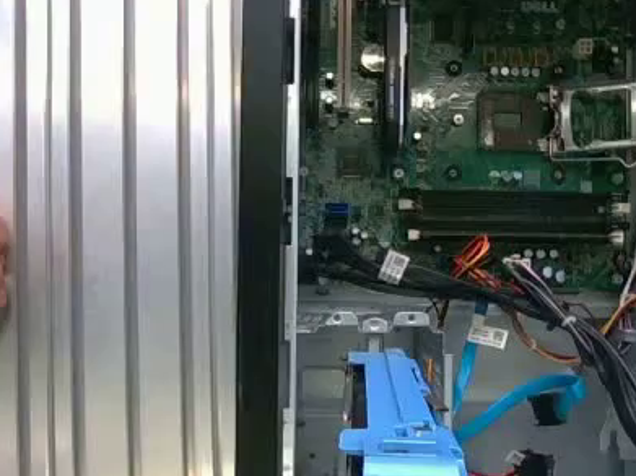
Where along the depth axis is the spot at pixel 196,270, counting from the camera?
about 47.8 cm
the spot at pixel 389,205 further than 61 cm from cam
Answer yes or no.
no
What is the distance between the camera and the spot at pixel 576,88?
about 44.4 cm
Camera distance of the spot at pixel 378,36?
about 45.8 cm
Find the distance between the spot at pixel 301,343 and the spot at pixel 389,205.
about 11.7 cm
From where this photo was taken, how far away is the spot at pixel 165,387?
about 47.3 cm
